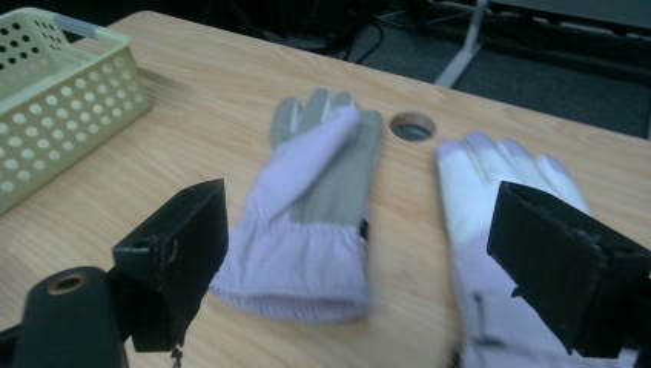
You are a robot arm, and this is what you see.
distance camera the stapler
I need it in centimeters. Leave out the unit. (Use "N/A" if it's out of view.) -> N/A
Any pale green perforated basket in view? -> Yes
